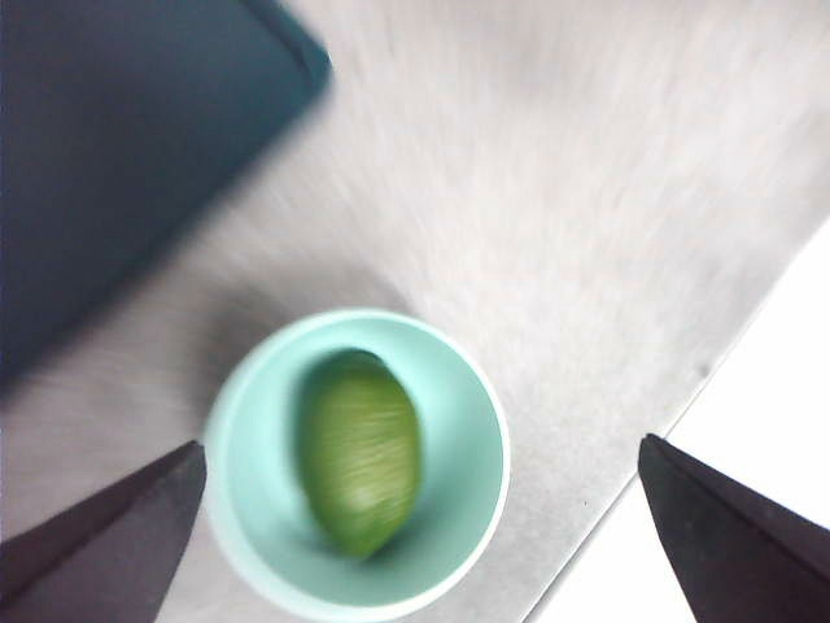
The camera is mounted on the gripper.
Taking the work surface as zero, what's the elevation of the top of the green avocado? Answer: 45mm
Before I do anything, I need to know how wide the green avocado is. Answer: 51mm
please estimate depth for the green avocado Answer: 245mm
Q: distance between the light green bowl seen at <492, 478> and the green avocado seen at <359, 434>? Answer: 59mm
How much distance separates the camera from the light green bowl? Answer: 248mm
